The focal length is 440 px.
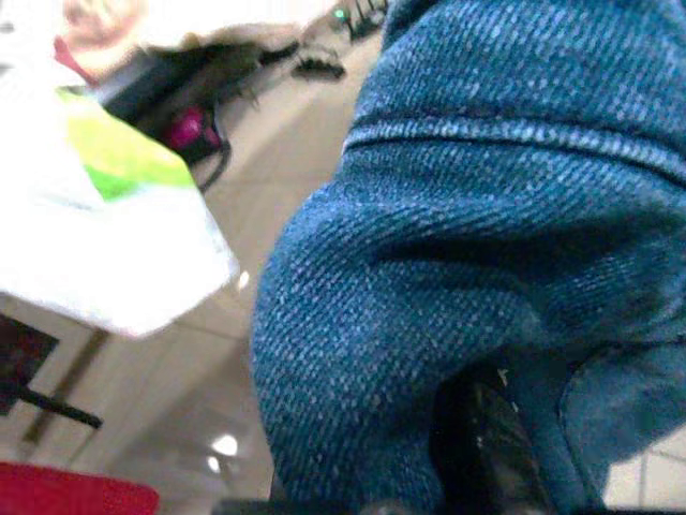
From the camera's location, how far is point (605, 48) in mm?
54

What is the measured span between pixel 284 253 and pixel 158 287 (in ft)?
0.871

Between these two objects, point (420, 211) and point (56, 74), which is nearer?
point (420, 211)

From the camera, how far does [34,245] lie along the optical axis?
26.9 cm

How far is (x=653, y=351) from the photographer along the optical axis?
100 millimetres

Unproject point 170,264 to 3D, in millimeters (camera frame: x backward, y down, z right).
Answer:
(-301, 5, -122)

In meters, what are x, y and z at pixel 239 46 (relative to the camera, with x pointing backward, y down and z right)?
(-0.291, -0.143, -0.072)

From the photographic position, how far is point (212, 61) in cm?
29.5

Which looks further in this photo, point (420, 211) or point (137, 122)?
point (137, 122)

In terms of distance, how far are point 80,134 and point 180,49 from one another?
3.28 inches

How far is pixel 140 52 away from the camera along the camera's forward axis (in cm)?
28.6

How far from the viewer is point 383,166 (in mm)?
64

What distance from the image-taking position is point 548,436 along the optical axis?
0.094 m

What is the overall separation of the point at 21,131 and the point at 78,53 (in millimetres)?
76

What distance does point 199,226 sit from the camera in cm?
31.1

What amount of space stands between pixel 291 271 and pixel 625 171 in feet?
0.151

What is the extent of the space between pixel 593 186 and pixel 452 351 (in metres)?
0.028

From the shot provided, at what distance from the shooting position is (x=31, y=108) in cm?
28.0

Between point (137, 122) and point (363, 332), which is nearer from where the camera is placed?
point (363, 332)

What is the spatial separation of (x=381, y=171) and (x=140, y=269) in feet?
0.890

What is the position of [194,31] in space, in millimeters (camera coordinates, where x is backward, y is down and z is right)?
(-274, -145, -97)
